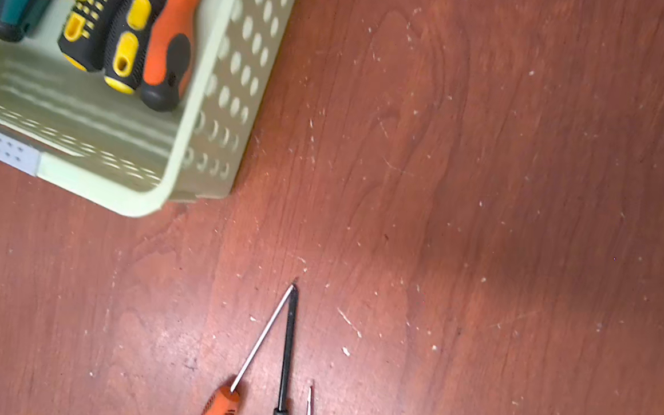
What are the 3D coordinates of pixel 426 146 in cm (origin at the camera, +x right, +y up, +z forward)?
(4.8, 2.9, 21.8)

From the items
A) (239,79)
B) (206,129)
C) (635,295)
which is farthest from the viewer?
(635,295)

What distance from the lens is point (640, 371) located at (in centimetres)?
20.1

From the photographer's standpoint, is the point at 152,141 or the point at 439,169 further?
the point at 152,141

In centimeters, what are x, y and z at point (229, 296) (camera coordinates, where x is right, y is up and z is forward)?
(-6.4, -5.1, 22.7)

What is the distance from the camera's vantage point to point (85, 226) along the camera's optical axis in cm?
24.3

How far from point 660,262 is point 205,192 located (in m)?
0.217

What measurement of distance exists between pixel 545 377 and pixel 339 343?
103 mm

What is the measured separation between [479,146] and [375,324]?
0.103 metres

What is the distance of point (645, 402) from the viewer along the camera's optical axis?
0.199 meters

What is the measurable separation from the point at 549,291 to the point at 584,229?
0.032 m

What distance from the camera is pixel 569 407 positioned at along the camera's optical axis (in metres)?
0.203

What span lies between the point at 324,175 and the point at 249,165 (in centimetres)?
4.6

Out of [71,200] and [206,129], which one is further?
[71,200]

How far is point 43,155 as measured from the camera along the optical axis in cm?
15.4

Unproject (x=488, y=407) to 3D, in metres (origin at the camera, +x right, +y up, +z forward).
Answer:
(0.080, -0.098, 0.207)

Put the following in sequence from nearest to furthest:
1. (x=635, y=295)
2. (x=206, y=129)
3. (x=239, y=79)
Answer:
(x=206, y=129) → (x=239, y=79) → (x=635, y=295)

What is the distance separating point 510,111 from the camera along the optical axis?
21.5 centimetres

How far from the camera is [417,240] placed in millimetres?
216

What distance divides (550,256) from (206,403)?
0.658ft

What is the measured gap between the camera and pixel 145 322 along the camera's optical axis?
23.3 cm

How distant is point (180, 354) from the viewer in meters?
0.229

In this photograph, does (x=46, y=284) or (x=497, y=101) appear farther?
(x=46, y=284)
